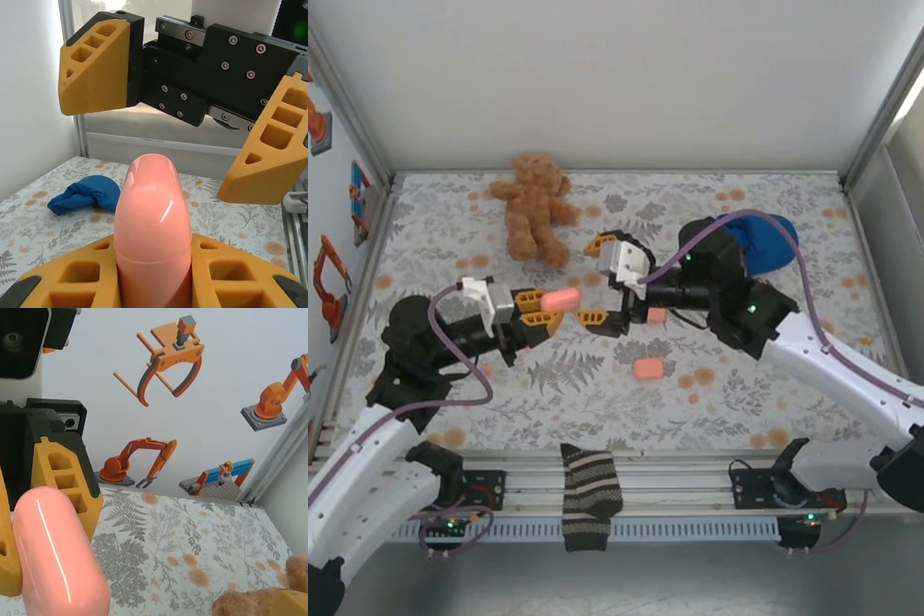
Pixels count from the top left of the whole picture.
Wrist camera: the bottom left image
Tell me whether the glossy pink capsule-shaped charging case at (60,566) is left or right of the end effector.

left

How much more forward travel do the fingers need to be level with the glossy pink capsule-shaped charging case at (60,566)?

about 1.1 cm

